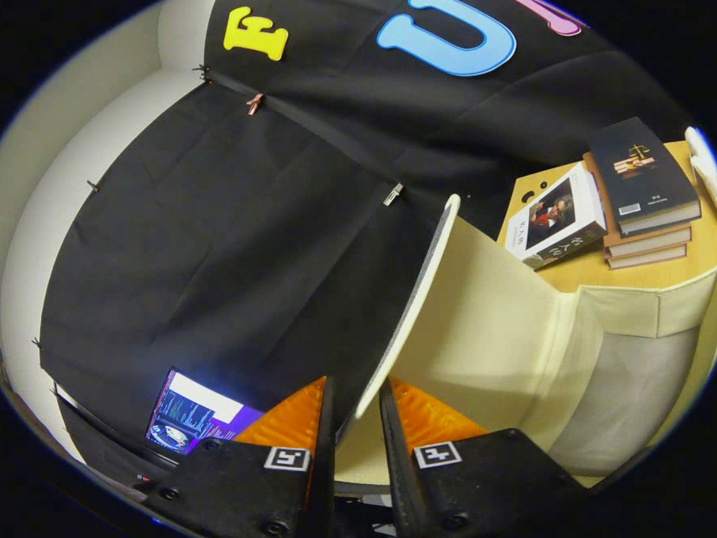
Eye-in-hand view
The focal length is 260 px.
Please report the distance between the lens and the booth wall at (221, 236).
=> approx. 80.9 cm
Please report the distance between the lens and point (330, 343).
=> approx. 88.0 cm
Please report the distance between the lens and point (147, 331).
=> approx. 70.8 cm
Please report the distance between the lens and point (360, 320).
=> approx. 91.6 cm
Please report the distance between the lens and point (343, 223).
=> approx. 92.2 cm
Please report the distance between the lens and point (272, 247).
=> approx. 85.3 cm
